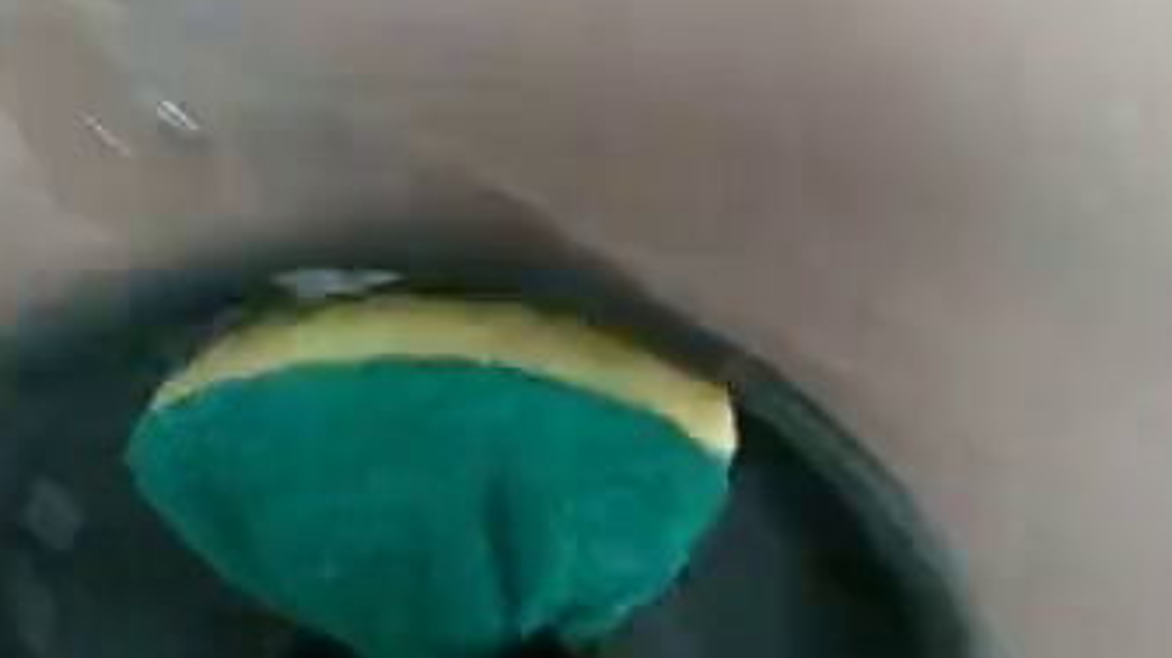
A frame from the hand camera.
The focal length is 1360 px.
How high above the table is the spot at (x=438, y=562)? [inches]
1.8 inches
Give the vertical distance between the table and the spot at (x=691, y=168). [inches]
0.0 inches
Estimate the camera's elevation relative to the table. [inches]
6.7 inches
